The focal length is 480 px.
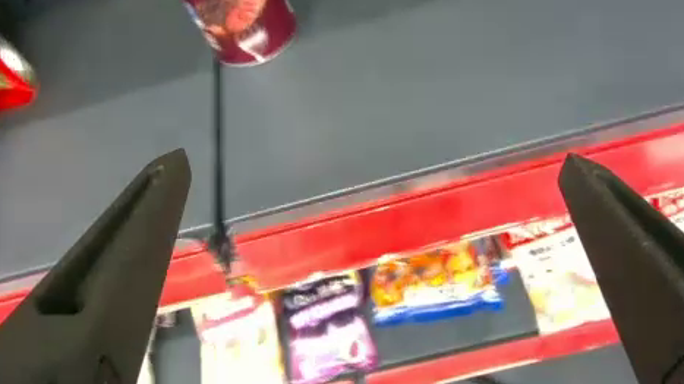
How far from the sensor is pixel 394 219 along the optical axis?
25.9 centimetres

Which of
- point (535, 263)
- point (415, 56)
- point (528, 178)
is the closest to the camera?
point (528, 178)

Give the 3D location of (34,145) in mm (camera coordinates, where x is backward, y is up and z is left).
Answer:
(-344, 33, 222)

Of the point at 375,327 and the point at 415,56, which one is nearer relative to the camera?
the point at 415,56

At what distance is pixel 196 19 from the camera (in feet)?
1.028

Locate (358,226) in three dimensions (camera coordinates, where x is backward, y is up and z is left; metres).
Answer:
(-0.261, -0.019, -0.009)

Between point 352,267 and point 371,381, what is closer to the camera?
point 352,267

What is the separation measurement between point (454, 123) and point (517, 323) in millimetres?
409

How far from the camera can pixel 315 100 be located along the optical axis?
30.5 centimetres

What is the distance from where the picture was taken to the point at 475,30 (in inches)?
12.03

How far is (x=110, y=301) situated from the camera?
8.1 centimetres

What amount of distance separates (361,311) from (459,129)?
40.7cm

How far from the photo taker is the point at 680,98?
243 millimetres

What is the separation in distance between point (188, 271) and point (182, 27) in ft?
0.684

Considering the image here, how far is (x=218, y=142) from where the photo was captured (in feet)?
0.999

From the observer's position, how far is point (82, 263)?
0.280ft

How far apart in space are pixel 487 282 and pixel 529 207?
36.4cm

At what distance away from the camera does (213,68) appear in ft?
1.130

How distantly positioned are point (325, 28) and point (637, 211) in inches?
10.91

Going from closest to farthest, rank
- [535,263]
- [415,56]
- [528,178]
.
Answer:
[528,178] → [415,56] → [535,263]

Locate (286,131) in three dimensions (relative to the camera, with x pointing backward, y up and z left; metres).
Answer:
(-0.296, 0.037, 0.034)

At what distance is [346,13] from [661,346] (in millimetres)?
305

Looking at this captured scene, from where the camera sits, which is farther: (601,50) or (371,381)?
(371,381)
